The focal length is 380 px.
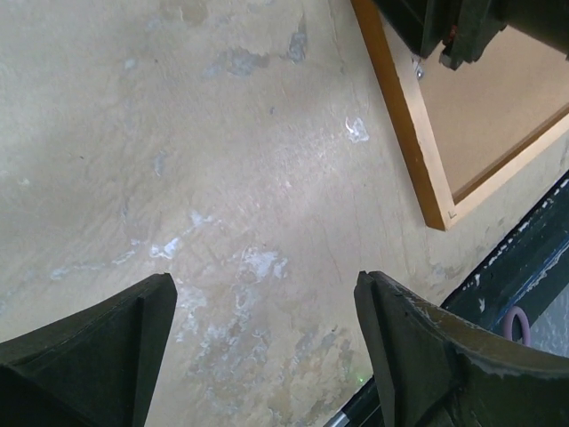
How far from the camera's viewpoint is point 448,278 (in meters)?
0.333

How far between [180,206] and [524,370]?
19.0cm

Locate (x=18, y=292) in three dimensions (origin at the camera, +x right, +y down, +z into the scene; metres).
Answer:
(-0.132, 0.039, 0.189)

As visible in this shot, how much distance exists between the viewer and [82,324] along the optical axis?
91 mm

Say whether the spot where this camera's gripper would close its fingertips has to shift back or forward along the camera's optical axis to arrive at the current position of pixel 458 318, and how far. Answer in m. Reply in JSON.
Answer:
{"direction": "back", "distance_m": 0.052}

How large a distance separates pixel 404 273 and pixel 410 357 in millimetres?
216

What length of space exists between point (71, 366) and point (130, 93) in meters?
0.152

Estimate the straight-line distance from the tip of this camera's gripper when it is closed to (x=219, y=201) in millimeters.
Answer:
91

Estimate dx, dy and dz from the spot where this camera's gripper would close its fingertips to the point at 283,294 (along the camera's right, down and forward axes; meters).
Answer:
(0.005, 0.028, 0.111)

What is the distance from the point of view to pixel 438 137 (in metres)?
0.284

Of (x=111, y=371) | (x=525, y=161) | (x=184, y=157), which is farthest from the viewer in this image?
(x=525, y=161)

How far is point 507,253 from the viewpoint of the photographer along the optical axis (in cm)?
36.1

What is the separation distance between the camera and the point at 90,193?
0.640 feet

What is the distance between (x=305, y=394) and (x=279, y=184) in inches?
6.36

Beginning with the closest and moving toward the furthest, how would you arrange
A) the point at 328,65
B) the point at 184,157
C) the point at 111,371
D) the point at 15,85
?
the point at 111,371, the point at 15,85, the point at 184,157, the point at 328,65

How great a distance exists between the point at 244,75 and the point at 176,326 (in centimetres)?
15.2

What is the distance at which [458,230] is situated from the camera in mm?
326

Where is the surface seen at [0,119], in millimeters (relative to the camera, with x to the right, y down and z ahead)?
(-129, -43, 173)

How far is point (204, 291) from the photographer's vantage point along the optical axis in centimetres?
23.3

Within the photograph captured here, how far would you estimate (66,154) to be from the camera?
0.187 meters

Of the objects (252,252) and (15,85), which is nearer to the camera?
(15,85)

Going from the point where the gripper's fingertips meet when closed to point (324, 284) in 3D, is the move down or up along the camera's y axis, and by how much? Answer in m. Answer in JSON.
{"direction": "down", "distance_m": 0.024}

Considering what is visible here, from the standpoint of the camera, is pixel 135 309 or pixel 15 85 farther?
pixel 15 85

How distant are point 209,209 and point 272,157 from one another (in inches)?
1.97

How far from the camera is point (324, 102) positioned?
0.800 feet

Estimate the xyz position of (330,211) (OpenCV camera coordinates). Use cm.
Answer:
(3.1, -0.2, 26.3)

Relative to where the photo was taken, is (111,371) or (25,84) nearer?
(111,371)
